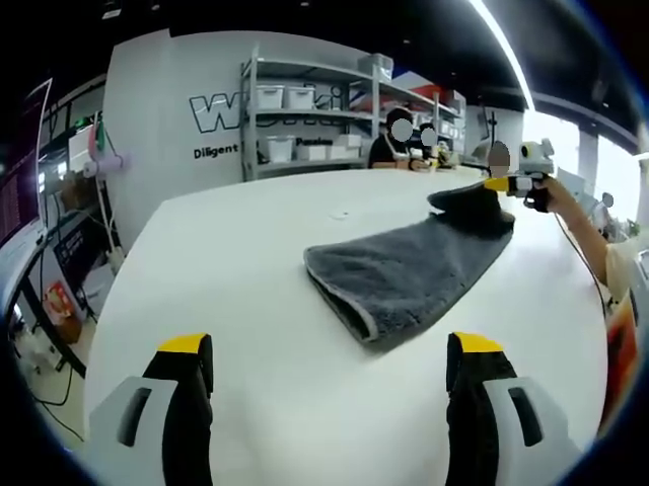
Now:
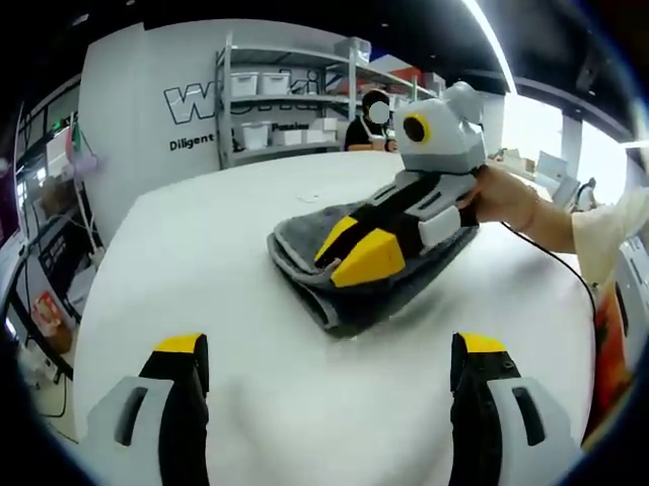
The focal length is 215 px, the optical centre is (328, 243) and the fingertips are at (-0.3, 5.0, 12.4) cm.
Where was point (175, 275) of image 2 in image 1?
[203, 282]
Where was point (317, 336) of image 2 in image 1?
[353, 350]
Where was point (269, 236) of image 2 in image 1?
[305, 251]
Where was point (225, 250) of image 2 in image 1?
[257, 260]
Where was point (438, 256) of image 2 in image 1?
[470, 271]
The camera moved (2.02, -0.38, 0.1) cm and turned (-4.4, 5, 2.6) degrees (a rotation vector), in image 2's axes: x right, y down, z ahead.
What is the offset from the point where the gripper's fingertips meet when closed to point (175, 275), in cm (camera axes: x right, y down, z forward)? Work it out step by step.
Same point in image 1: (203, 282)
Lens distortion: too large to triangulate
Depth ≈ 22.8 cm
Right of the camera ≈ -20.0 cm
Down from the camera ≈ 4.3 cm
From the fingertips = (right, down, depth) - fingertips = (-20.0, 4.3, 22.8) - (-0.3, 5.0, 12.4) = (-19.7, -0.7, 10.4) cm
Is that point where the fingertips would close? no
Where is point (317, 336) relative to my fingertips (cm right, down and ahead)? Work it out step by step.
Same point in image 1: (353, 350)
Lens distortion: too large to triangulate
Depth ≈ 17.0 cm
Right of the camera ≈ -0.9 cm
Down from the camera ≈ 7.9 cm
From the fingertips = (right, down, depth) - fingertips = (-0.9, 7.9, 17.0) - (-0.3, 5.0, 12.4) = (-0.6, 2.9, 4.6) cm
Is that point where the fingertips would close? no
